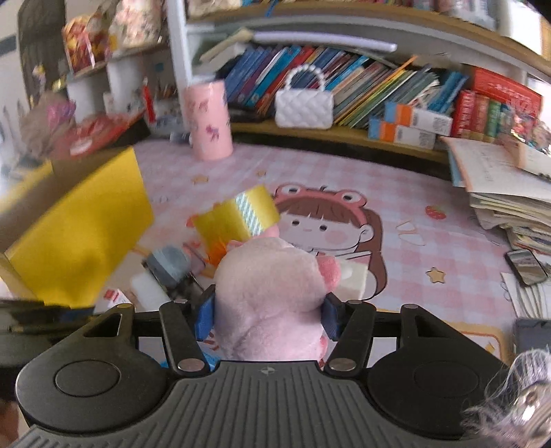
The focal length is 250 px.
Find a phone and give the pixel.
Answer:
(525, 267)

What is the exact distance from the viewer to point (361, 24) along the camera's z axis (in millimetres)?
426

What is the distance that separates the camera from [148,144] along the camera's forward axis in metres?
0.661

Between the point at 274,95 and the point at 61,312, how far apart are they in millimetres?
577

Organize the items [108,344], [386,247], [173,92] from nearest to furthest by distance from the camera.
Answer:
[108,344] < [386,247] < [173,92]

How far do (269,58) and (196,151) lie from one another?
283mm

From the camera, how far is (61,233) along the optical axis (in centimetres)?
19.9

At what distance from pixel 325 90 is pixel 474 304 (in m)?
0.493

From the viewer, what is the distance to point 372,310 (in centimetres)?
8.5

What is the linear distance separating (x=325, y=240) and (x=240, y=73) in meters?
0.494

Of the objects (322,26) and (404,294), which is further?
(322,26)

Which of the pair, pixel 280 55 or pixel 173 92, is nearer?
pixel 280 55

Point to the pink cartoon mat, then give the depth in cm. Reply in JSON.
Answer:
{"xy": [430, 193], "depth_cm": 38.1}

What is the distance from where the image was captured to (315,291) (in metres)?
0.114

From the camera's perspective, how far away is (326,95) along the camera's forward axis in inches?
18.59

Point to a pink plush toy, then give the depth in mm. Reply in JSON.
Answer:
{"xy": [272, 296], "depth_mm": 113}

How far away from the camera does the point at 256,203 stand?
248 mm

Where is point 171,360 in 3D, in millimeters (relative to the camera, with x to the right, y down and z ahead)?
(-24, 34, 57)

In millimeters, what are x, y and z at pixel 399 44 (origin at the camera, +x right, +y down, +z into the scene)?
(317, -436, 430)

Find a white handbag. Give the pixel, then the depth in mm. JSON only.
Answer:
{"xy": [305, 105], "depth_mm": 490}

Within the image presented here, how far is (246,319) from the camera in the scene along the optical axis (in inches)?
4.37
